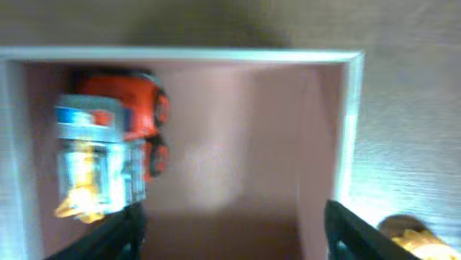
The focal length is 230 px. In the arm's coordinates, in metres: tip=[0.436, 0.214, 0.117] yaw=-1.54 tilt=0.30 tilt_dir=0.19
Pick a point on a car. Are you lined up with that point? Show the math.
Car: pixel (138, 105)
Going straight down, the gripper lands at: (235, 149)
Gap right in the picture ≈ -0.073 m
Gap up in the picture ≈ 0.042 m
Picture right, in the arm's axes = (cos(yaw), sin(yaw)) = (cos(-1.54), sin(-1.54)) = (0.031, -1.000)
Picture up, in the arm's axes = (-sin(yaw), cos(yaw)) = (1.000, 0.031)
Move = gap right × picture right + gap up × picture up = -0.073 × (0.031, -1.000) + 0.042 × (1.000, 0.031) = (0.040, 0.074) m
New position = tip + move = (0.436, 0.214) + (0.040, 0.074) = (0.476, 0.288) m
Length of the move = √(0.040² + 0.074²) = 0.084 m
Lined up (within 0.02 m)? 0.084 ≥ 0.02, so no
